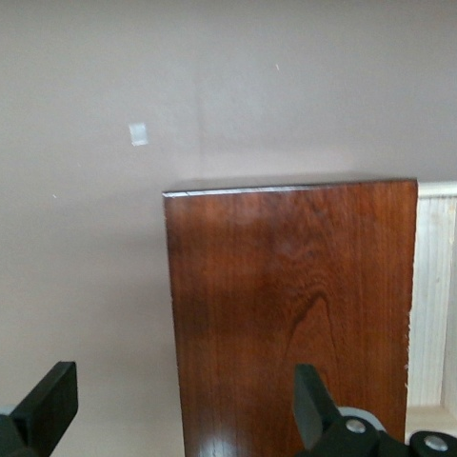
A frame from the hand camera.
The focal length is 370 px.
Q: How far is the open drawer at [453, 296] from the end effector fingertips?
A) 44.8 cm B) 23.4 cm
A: A
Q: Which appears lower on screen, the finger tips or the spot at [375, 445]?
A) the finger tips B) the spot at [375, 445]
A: B
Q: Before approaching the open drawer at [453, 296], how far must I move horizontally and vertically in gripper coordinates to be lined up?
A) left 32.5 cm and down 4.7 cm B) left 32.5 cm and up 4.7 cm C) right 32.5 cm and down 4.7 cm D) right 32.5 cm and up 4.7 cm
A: C
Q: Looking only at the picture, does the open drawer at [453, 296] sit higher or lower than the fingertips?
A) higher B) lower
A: A
